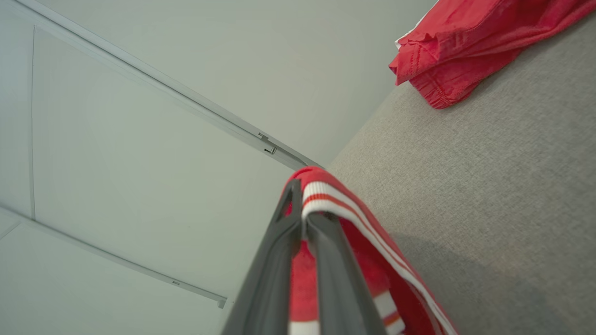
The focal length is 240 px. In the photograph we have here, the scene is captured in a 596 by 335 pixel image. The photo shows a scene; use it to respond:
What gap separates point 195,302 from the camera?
46.84 inches

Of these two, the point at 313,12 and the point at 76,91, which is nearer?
the point at 313,12

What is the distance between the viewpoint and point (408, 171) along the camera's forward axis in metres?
0.23

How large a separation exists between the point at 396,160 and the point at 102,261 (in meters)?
1.39

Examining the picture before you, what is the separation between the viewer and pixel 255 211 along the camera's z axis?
89.8 cm

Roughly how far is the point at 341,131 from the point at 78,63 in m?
0.78

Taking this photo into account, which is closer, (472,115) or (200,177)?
(472,115)

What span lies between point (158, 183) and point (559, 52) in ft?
3.23

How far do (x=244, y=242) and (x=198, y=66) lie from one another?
0.68 meters

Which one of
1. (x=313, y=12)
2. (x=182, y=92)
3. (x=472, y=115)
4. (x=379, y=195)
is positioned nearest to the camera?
(x=472, y=115)

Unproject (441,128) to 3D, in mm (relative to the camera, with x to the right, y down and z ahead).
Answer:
(133, -36, 222)

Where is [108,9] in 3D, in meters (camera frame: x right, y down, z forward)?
(-0.474, -0.396, 0.569)

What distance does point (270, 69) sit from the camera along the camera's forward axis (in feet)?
2.07

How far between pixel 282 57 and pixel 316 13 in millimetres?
128

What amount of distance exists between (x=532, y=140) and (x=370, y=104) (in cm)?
54.8

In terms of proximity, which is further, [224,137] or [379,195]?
[224,137]

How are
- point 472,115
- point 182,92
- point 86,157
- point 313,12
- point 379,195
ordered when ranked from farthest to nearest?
1. point 86,157
2. point 182,92
3. point 313,12
4. point 379,195
5. point 472,115

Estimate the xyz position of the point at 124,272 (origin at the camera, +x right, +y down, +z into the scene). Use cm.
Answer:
(-82.7, 50.4, 110.3)

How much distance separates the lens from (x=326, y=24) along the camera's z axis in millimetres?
570

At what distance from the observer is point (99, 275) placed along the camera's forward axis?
108.1 centimetres

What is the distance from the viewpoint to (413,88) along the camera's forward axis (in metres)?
0.29

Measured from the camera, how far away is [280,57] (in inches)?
24.22

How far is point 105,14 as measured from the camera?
0.57m
